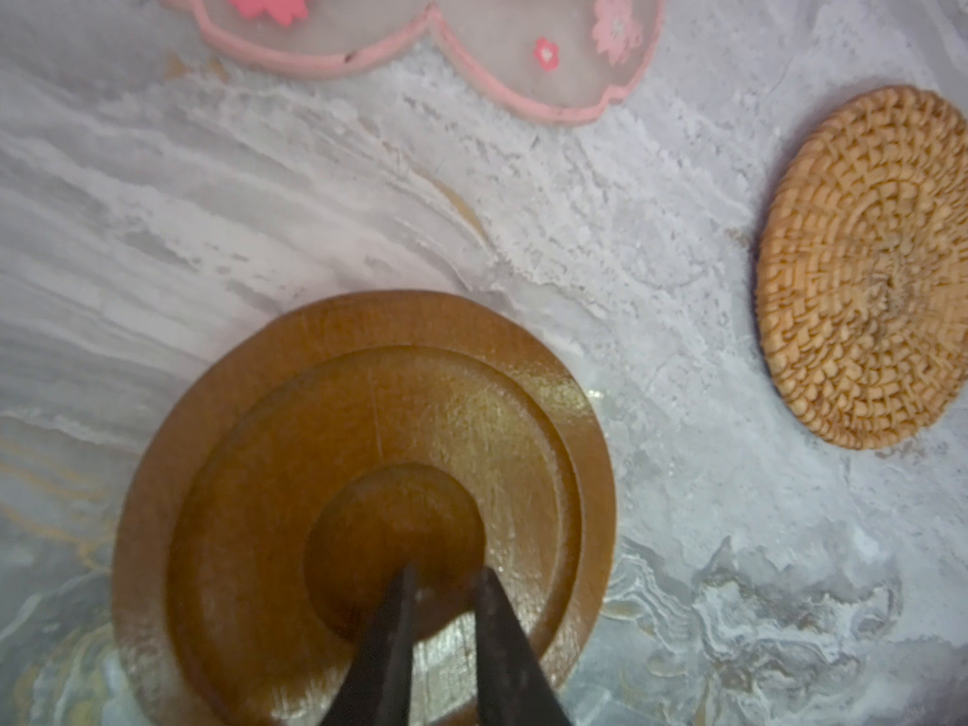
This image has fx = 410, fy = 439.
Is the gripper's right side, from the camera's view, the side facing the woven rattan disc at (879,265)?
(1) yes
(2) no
(1)
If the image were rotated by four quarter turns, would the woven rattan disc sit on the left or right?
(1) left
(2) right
(2)
